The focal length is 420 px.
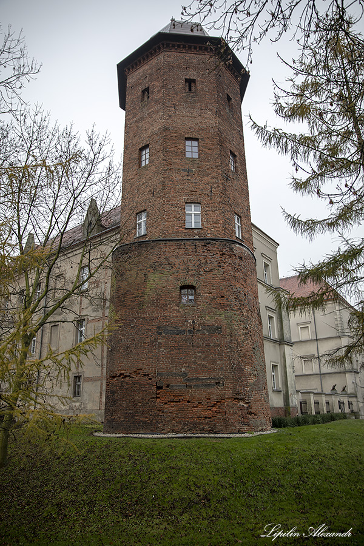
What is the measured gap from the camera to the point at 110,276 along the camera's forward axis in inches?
860

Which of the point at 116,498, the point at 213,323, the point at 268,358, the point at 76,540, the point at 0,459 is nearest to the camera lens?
the point at 76,540

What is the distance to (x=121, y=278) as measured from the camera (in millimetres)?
16547

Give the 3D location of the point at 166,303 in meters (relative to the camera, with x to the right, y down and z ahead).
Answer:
(-0.57, 1.10, 15.23)

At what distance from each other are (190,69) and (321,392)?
66.2 feet

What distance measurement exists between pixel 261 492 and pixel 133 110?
16.9m

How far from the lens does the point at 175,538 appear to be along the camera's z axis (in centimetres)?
747

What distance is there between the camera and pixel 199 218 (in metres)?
16.7

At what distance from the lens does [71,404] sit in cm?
2159

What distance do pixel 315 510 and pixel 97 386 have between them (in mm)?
13952

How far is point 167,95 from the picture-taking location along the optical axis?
1838cm

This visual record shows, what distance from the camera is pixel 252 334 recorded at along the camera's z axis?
16.0m

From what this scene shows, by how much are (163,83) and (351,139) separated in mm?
13960

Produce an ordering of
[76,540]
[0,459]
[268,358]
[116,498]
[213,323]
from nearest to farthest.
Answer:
[76,540]
[116,498]
[0,459]
[213,323]
[268,358]

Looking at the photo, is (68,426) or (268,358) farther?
(268,358)

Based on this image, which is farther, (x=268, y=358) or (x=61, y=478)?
(x=268, y=358)

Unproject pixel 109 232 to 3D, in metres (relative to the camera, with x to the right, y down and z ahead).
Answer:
(-3.97, -2.24, 22.73)

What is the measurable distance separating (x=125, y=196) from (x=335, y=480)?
13.4 m

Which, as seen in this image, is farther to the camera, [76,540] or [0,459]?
[0,459]

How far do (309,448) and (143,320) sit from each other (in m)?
6.93

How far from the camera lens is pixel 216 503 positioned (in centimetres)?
870

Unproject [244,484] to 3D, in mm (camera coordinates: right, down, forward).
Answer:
(1437, 4839, 9500)

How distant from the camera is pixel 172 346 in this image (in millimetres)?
14602
